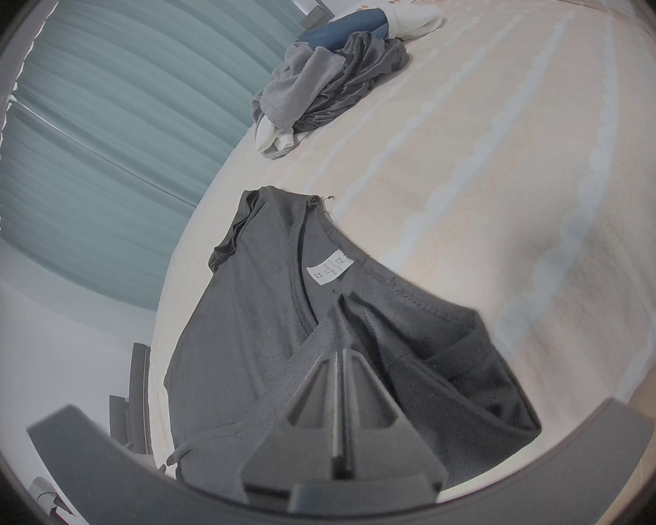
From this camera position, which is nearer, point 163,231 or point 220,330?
point 220,330

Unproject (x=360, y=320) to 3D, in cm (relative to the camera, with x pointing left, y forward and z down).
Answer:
(-1.9, 11.0, 3.4)

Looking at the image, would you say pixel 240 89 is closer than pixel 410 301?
No

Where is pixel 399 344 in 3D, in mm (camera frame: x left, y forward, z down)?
(-36, 91, 42)

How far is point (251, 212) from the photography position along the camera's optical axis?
0.315 metres

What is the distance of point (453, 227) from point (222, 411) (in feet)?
0.974

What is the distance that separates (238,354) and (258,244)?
13.8cm

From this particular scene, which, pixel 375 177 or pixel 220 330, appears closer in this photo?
pixel 375 177

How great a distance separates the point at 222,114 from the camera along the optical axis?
1.072 metres

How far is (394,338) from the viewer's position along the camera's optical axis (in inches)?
3.75

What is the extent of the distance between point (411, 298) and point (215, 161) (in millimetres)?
1691

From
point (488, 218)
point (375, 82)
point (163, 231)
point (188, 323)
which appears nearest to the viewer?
point (488, 218)

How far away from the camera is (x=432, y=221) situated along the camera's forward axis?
11.3cm

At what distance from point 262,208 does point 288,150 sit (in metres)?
0.127

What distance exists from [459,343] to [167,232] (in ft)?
6.818

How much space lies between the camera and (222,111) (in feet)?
3.468

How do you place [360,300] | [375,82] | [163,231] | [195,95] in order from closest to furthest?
[360,300] < [375,82] < [195,95] < [163,231]

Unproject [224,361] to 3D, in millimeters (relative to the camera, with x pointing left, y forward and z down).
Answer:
(132, 218, 127)

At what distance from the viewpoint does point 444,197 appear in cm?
11.1

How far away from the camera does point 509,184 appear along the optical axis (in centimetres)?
8.3

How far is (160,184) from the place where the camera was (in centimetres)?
119.2

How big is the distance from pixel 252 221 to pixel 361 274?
0.224 meters

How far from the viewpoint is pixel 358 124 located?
208mm
